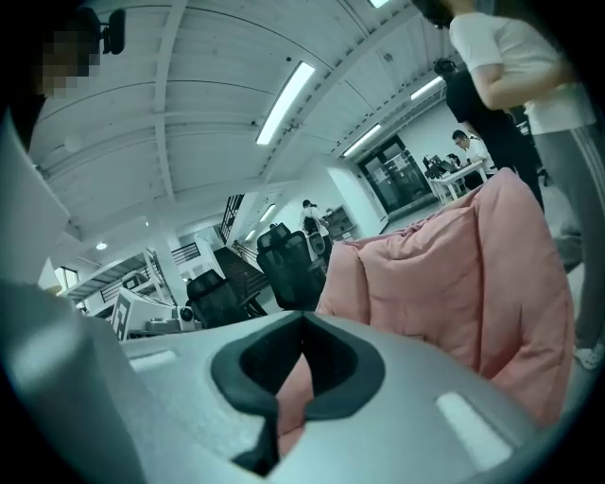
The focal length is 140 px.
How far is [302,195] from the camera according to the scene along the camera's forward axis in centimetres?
415.6

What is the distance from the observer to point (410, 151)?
11.520ft

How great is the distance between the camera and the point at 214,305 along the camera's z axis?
106.0cm

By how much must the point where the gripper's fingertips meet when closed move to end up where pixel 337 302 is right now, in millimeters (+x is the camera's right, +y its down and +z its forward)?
(127, 151, 361)

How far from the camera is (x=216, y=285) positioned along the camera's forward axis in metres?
1.133

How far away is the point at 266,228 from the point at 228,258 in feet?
7.584

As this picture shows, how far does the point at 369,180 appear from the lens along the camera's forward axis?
469.7 centimetres

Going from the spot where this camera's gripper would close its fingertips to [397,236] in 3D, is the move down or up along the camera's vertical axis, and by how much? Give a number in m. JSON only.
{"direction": "up", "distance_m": 0.076}

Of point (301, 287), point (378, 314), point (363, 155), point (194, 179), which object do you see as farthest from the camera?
point (363, 155)

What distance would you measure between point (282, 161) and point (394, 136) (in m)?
3.929

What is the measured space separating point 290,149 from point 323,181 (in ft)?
3.883

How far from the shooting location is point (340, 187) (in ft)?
11.551

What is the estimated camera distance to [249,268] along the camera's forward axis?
556.2 centimetres

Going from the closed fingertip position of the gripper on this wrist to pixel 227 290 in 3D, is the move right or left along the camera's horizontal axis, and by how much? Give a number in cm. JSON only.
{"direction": "left", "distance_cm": 66.6}

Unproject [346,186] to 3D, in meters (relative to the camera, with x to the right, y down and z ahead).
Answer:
(1.196, -1.602, 3.720)

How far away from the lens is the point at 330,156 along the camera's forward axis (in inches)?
154.06

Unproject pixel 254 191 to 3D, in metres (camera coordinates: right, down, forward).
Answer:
(-1.198, -1.304, 3.301)

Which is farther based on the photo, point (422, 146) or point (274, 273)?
point (422, 146)

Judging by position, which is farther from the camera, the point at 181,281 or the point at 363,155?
the point at 363,155

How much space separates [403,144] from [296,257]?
5307mm

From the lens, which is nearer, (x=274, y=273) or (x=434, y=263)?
(x=434, y=263)

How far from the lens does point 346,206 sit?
3458 mm

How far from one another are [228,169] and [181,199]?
3.485 ft

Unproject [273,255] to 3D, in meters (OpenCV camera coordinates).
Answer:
(-0.277, 0.107, 1.310)

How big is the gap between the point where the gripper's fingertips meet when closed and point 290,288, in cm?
119.7

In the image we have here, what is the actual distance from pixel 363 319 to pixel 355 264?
0.195m

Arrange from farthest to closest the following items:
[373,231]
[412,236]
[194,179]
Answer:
[373,231]
[194,179]
[412,236]
